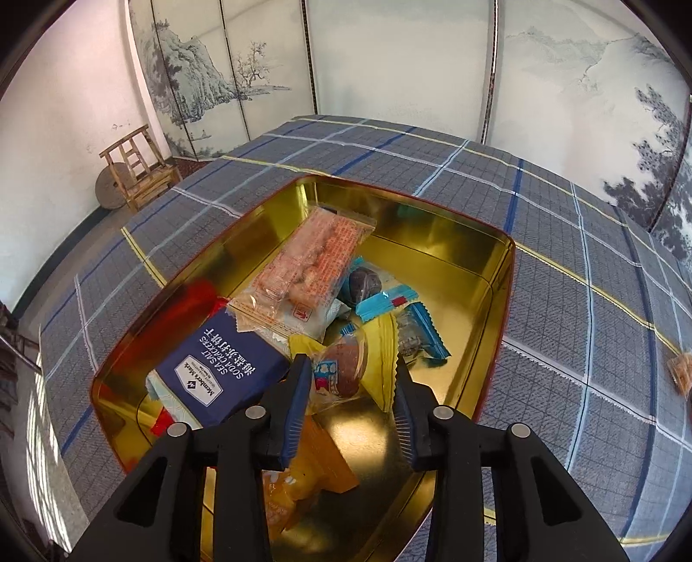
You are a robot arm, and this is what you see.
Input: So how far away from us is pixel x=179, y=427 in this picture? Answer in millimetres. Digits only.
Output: 63
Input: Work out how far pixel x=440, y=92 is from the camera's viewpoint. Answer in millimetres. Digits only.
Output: 461
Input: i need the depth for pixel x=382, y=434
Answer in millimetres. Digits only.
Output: 131
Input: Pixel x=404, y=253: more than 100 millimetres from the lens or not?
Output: Yes.
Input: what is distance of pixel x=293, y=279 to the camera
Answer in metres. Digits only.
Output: 0.146
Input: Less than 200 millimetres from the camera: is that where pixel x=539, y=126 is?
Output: No.
